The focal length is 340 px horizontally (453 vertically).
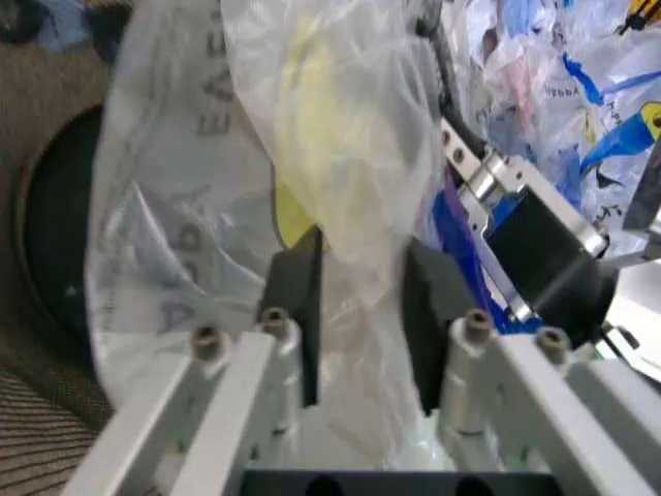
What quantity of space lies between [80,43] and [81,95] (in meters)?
0.040

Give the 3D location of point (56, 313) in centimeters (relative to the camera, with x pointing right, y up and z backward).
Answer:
(-25.0, -4.5, -30.4)

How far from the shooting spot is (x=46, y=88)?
31.5 centimetres

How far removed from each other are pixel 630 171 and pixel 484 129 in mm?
260

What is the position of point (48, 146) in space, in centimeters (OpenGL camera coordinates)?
(-26.0, 7.1, -30.7)

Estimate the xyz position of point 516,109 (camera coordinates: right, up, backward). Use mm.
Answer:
(424, 236, -754)

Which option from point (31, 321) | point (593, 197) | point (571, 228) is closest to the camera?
point (571, 228)

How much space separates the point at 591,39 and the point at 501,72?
20.3cm

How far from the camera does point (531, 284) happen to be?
18.4 cm

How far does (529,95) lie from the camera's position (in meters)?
0.743

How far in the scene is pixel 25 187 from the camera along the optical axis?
296 mm

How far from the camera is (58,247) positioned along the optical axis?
301mm

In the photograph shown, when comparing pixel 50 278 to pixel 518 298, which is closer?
pixel 518 298

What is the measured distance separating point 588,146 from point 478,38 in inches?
11.08

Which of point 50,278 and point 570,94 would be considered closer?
point 50,278

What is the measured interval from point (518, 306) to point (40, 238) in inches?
15.05

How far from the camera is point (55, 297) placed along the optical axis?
30.3 cm

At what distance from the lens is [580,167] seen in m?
0.627

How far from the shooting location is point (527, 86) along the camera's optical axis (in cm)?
74.3

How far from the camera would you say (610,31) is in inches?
29.78

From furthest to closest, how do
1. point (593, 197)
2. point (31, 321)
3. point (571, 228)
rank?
point (593, 197), point (31, 321), point (571, 228)

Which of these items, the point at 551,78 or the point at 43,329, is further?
the point at 551,78

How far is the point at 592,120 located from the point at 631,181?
0.132 meters
